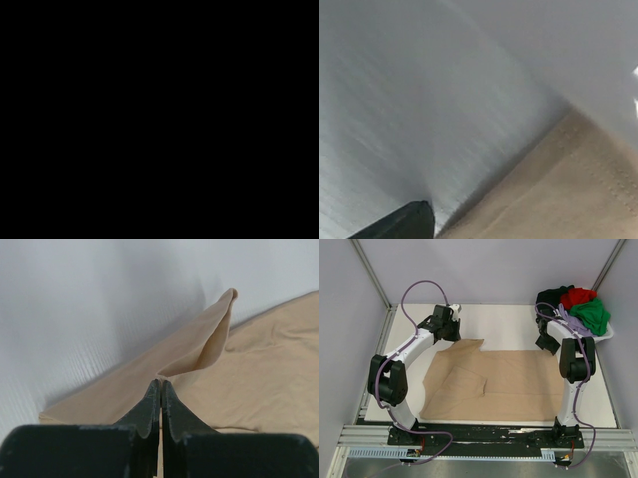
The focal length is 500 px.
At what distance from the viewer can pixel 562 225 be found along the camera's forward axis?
0.514 ft

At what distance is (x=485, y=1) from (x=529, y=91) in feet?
0.09

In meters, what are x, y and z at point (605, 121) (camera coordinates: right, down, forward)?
(0.039, 0.001, 0.146)

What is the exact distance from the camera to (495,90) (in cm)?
14.3

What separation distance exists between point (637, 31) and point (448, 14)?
0.05 metres

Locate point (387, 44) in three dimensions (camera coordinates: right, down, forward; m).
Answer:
(-0.023, -0.020, 0.138)

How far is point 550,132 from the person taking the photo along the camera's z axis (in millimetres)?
147

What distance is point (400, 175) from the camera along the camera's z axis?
14.9cm

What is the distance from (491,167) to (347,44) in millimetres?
52

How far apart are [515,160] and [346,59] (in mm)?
55

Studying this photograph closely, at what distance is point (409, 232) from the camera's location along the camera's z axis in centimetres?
12.8

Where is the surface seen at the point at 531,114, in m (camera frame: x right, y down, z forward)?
(0.016, -0.001, 0.145)

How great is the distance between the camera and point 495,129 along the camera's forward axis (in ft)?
0.48

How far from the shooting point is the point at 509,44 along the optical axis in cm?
13.9

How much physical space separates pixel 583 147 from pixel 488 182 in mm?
31

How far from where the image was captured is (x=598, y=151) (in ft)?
0.49

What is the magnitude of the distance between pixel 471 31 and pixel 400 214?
52 mm

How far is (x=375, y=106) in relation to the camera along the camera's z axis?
0.469ft
